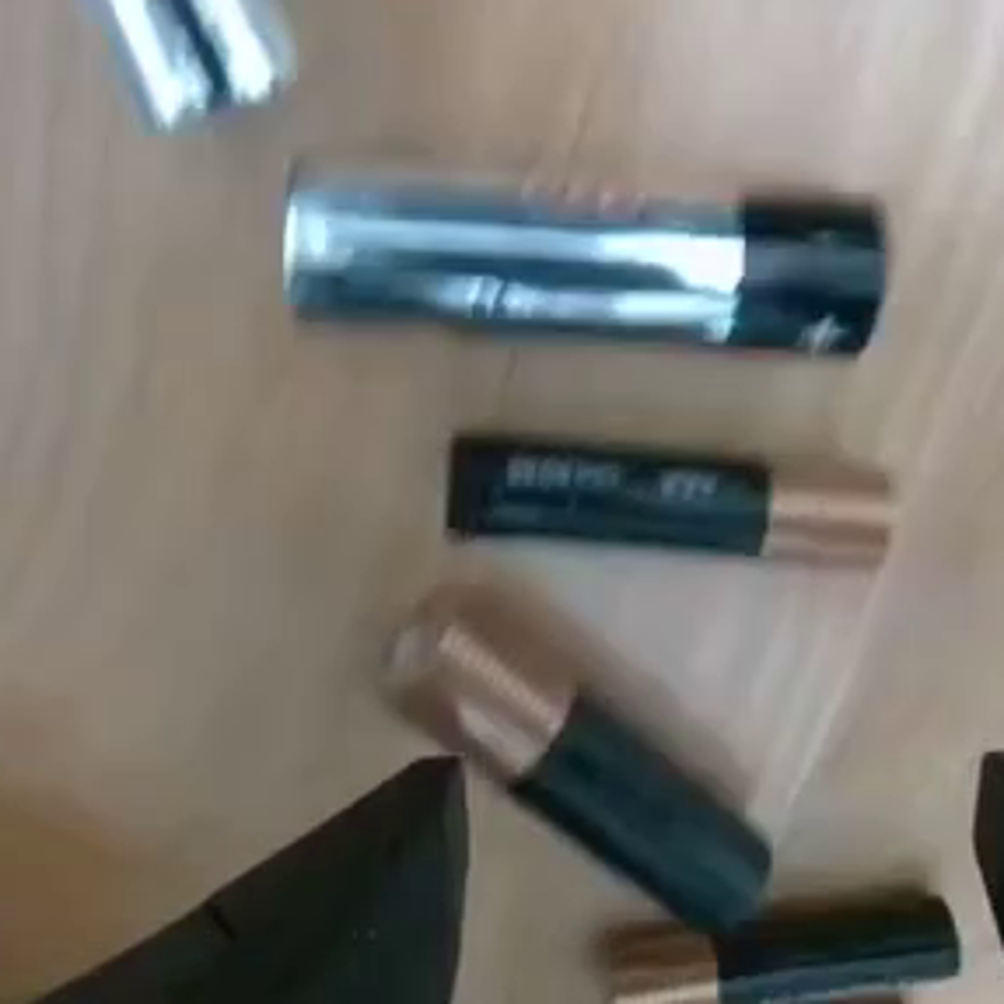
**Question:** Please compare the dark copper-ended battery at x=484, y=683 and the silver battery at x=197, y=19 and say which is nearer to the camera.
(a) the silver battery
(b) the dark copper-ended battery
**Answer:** a

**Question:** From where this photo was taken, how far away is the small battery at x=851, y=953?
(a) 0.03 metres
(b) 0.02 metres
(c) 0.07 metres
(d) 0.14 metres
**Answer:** d

